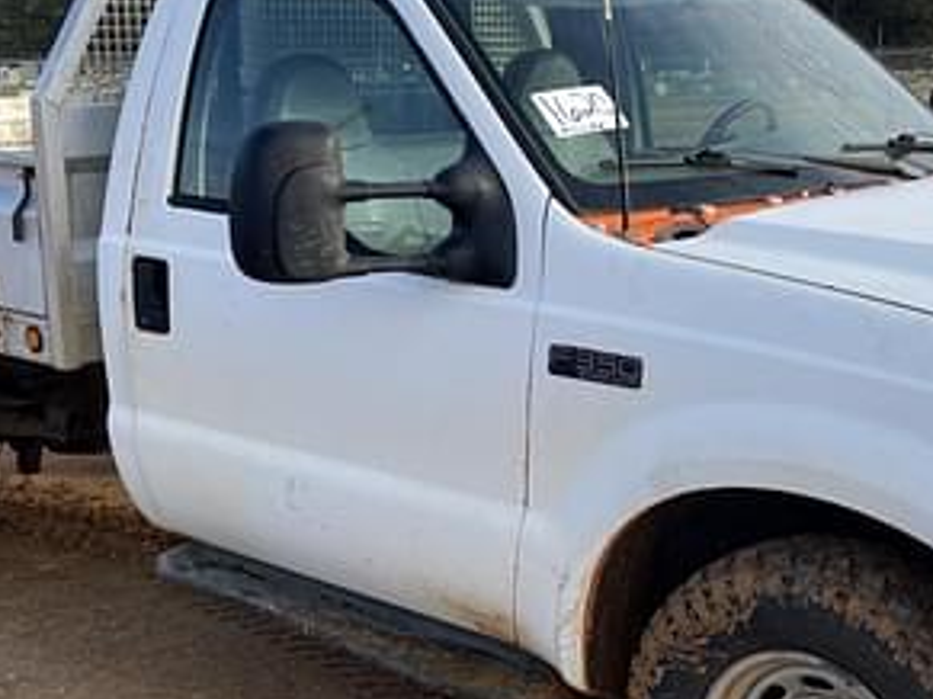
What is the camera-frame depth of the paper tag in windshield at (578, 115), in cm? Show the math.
Opposite edges: (531, 94), (624, 125)
Actual size across the view ≈ 21.2 cm
Size in pixels = √((624 − 531)² + (125 − 94)²) = 98 px
Focal length ≈ 1680 px
Distance from the camera = focal length × actual size / size in pixels = 1680 × 21.2 / 98 = 363.4 cm
